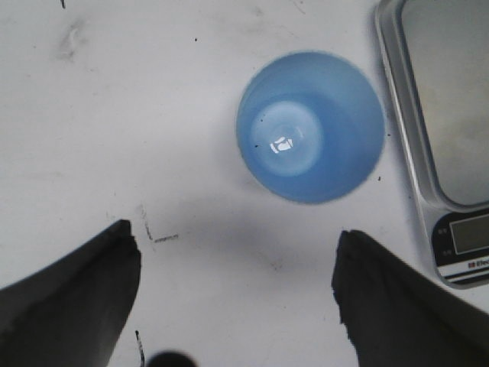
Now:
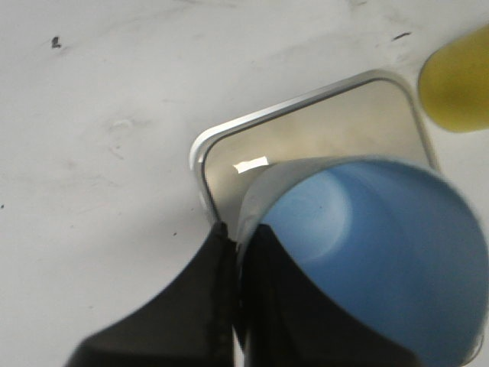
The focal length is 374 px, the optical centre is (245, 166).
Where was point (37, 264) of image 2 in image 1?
[219, 98]
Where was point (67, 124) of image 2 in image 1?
out of view
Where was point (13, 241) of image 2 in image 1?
[201, 75]
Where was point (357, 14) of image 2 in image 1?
out of view
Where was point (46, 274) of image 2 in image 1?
[226, 108]
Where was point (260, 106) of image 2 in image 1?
out of view
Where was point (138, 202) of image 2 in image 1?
hidden
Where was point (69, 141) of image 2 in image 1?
out of view
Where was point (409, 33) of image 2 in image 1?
out of view
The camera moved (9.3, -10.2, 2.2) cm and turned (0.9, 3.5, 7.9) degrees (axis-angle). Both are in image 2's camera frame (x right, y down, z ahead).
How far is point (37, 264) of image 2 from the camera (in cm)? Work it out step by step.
Same point in image 1: (219, 98)
Lens distortion: small
Without the rotation = (219, 98) rotated by (-0.9, -3.5, -7.9) degrees = (187, 109)
Disparity in y = 109 - 264 = -155 px
Pixels from centre = 109 - 166 = -57 px
Depth = (focal length * move down - pixels from centre * move ahead) / disparity = (374 * (-10.2) - (-57) * 2.2) / (-155) = (-3814.8 - (-125.4)) / (-155) = -3689.4 / (-155) = 23.8 cm
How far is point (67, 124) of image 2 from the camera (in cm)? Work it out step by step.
Same point in image 1: out of view, so can't triangulate
Depth by eye ≈ 24.8 cm
